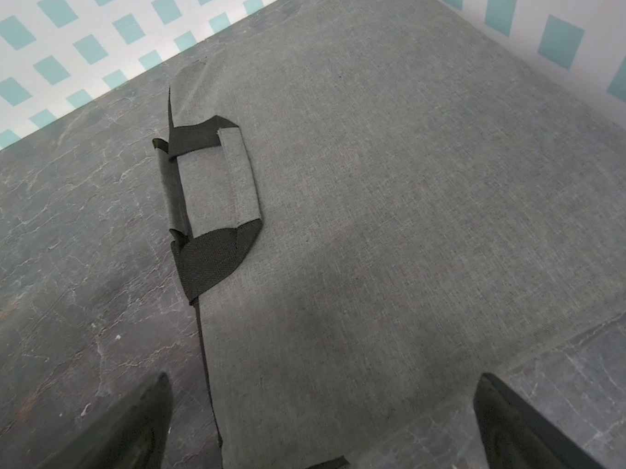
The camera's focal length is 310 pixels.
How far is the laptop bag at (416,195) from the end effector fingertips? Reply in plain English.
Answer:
It's 5.5 inches.
